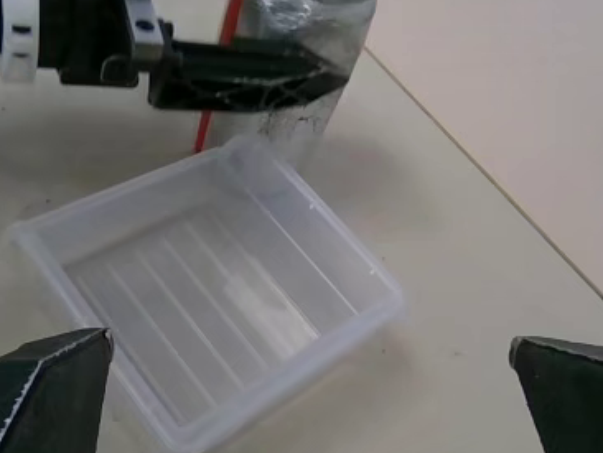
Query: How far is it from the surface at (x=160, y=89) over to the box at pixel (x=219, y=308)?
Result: 8cm
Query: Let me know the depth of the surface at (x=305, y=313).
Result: 26cm
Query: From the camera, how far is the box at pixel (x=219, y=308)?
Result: 25cm
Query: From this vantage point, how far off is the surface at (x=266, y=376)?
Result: 23cm
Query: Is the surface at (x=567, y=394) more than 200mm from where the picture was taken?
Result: No
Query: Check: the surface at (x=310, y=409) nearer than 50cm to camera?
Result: Yes
